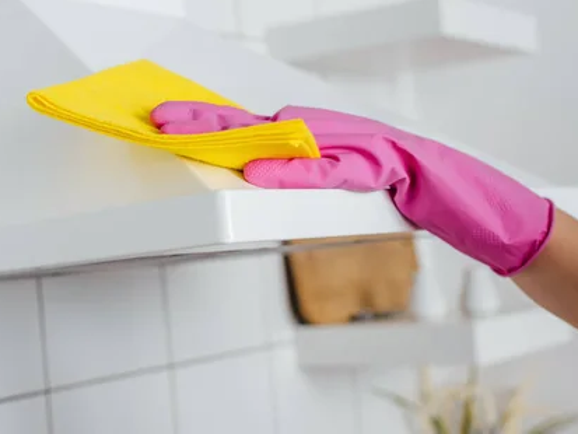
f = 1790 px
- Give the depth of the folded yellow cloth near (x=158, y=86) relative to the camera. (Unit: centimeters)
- The camera is 124.0 cm from the folded yellow cloth near (x=158, y=86).
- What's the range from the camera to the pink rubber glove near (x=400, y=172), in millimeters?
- About 1209 mm.
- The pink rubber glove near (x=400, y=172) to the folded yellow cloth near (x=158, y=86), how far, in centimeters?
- Close to 17.8 cm.
